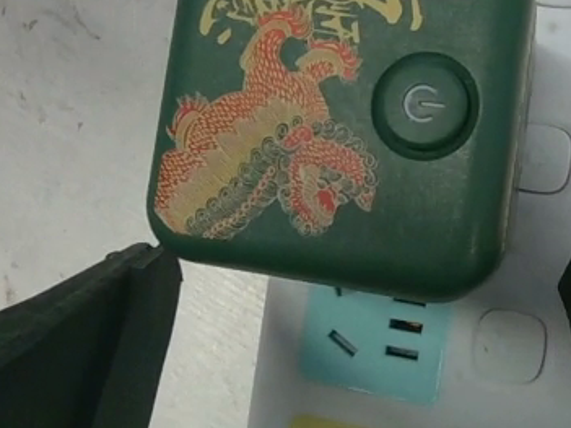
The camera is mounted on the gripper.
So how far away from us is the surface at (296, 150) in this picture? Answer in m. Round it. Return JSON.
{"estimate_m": 0.11}
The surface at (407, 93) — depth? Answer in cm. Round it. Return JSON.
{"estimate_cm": 10}
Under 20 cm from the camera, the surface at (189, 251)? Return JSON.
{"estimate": true}
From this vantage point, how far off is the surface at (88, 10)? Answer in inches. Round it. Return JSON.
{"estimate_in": 9}
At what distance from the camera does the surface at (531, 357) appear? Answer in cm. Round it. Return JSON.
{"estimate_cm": 15}
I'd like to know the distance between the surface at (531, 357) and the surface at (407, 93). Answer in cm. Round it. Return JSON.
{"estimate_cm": 8}
